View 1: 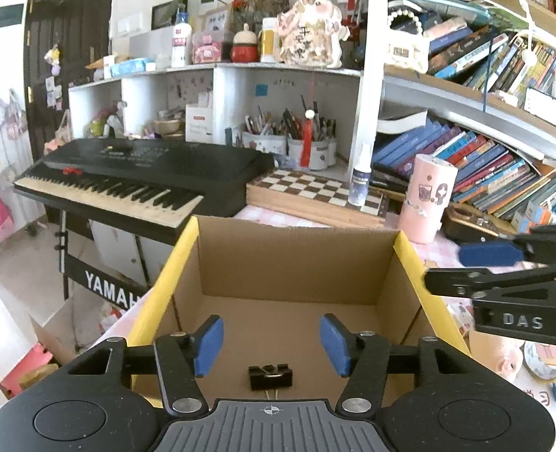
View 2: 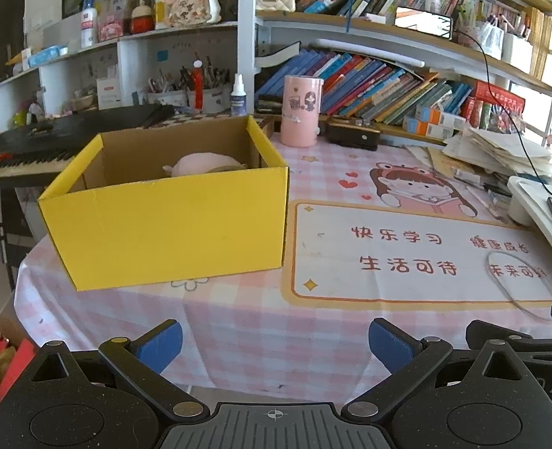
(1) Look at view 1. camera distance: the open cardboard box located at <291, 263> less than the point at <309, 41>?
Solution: yes
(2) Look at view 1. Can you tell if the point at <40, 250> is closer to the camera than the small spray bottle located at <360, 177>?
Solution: no
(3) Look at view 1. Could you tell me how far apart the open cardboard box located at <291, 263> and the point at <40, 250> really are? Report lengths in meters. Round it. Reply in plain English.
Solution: Straight-line distance, the open cardboard box located at <291, 263> to the point at <40, 250>: 2.12 meters.
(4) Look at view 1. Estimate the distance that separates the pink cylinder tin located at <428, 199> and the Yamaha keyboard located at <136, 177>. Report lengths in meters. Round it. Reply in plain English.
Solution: The Euclidean distance from the pink cylinder tin located at <428, 199> to the Yamaha keyboard located at <136, 177> measures 0.65 meters.
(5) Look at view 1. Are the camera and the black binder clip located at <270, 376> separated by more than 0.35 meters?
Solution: no
